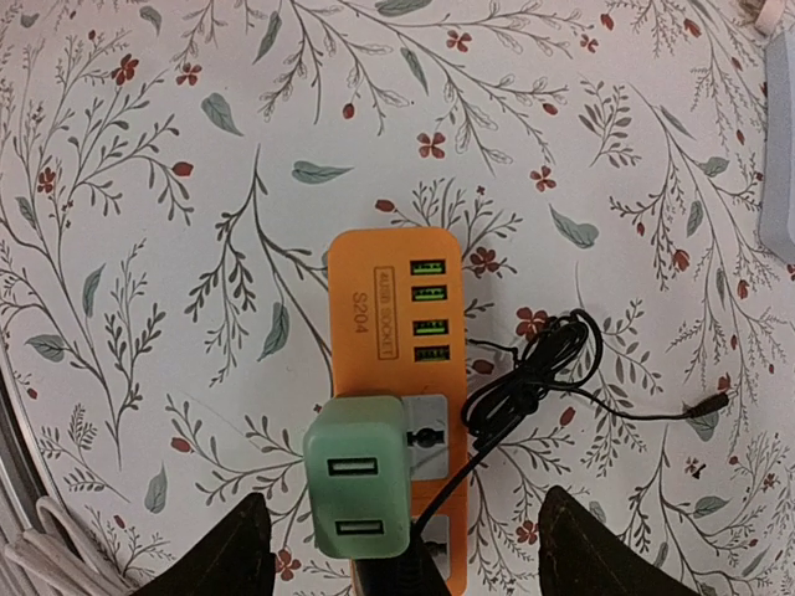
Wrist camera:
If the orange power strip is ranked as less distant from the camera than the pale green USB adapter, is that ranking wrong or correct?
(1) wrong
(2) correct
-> (1) wrong
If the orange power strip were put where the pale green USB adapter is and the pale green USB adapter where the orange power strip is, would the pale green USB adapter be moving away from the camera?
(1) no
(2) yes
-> (2) yes
